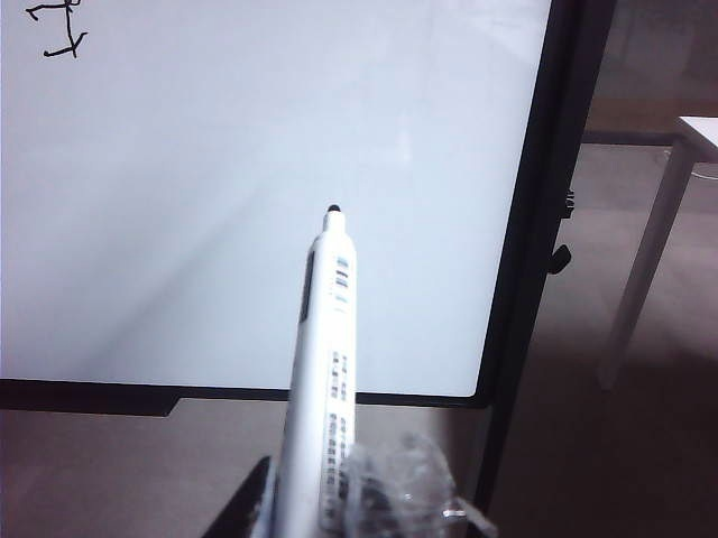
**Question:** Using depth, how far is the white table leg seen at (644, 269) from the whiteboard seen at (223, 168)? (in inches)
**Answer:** 44.2 inches.

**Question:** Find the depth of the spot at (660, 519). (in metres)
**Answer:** 1.131 metres.

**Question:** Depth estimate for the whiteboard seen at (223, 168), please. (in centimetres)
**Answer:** 40.1 centimetres.

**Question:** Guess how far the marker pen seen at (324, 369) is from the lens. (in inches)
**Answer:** 4.4 inches.

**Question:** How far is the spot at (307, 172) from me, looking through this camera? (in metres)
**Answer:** 0.401 metres.

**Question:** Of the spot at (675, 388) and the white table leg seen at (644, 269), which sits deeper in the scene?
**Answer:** The spot at (675, 388).

